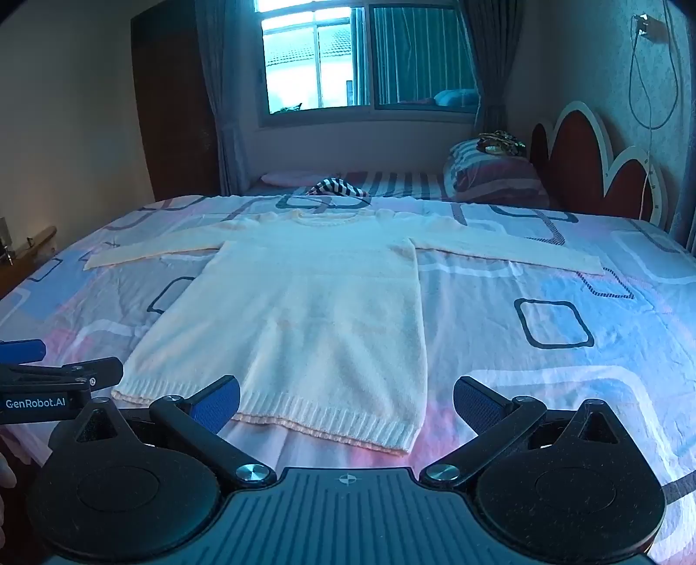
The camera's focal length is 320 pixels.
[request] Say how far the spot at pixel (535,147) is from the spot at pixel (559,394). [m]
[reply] Roughly 2.03 m.
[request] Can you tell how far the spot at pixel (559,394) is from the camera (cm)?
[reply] It's about 28 cm away.
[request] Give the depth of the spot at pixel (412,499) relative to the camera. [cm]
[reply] That's 5 cm.
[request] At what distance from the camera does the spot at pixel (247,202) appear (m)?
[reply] That's 0.87 m.
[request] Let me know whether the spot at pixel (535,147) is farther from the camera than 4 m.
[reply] No
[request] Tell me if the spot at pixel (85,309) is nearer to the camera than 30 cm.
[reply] No
